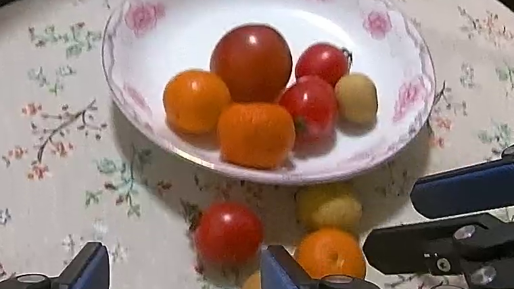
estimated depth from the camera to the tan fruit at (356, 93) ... 24.6 cm
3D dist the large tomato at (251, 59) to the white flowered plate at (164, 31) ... 7.5 cm
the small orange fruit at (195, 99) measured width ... 3.2 cm
